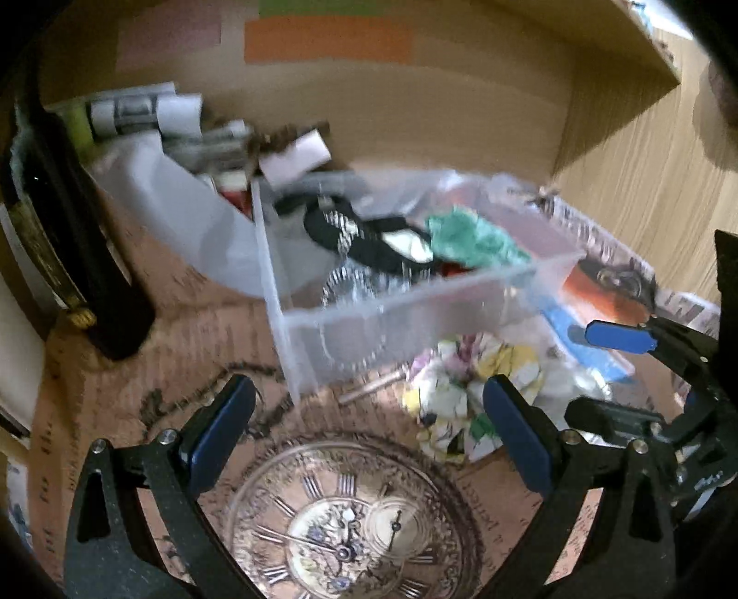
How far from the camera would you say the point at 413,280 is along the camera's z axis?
21.1 centimetres

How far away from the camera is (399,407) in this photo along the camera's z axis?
0.17m

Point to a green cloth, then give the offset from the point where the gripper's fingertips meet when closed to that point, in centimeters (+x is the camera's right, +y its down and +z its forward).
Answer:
[475,240], offset (7.4, -7.5, 5.4)

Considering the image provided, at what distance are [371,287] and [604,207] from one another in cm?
43.1

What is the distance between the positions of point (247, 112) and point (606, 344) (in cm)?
42.6

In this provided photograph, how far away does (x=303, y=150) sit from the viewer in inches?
10.23

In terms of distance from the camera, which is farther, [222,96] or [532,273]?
[222,96]

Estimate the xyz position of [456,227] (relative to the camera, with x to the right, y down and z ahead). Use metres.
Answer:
(0.063, -0.051, 0.193)

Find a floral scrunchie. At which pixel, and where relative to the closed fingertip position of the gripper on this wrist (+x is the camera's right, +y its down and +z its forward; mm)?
[461,392], offset (55, 21, 25)

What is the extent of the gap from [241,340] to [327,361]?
87 mm

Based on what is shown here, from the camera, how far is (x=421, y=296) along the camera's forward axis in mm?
134

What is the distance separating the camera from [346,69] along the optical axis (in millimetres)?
259

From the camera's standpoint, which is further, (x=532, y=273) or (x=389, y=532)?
(x=532, y=273)

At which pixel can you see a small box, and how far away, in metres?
(295, 157), 0.261 metres

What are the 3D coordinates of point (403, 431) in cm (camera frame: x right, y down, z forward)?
(2.0, 8.0, 15.4)

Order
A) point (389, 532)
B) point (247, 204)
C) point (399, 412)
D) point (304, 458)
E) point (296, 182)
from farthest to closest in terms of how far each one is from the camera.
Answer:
point (247, 204)
point (296, 182)
point (399, 412)
point (304, 458)
point (389, 532)

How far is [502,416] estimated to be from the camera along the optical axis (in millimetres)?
89

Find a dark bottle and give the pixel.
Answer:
(69, 240)

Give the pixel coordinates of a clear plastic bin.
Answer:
[415,318]

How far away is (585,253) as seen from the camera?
19.6cm

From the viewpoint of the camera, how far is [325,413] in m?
0.16

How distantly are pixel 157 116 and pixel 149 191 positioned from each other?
6.4 cm
